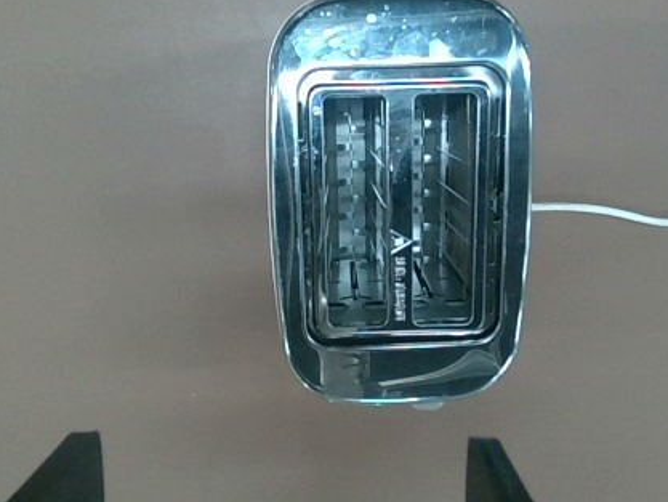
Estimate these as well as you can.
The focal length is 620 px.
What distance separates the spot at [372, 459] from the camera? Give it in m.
0.610 m

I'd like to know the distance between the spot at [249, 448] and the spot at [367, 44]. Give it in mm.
416 mm

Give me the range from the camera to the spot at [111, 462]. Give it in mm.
608 mm

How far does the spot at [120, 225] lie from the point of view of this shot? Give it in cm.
55.2 cm

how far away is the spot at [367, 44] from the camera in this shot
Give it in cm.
34.1 cm

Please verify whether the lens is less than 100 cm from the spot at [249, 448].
Yep

